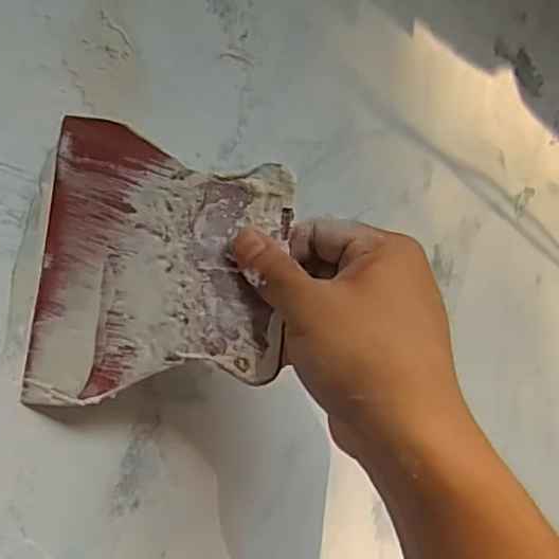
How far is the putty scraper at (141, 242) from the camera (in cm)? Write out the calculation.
Opposite edges: (89, 116), (89, 405)
True size: about 12.2 cm
Size in the image = 405 - 116 = 289 px
Focal length: about 610 px
Distance = focal length * true size / size in the image = 610 * 12.2 / 289 = 25.8 cm
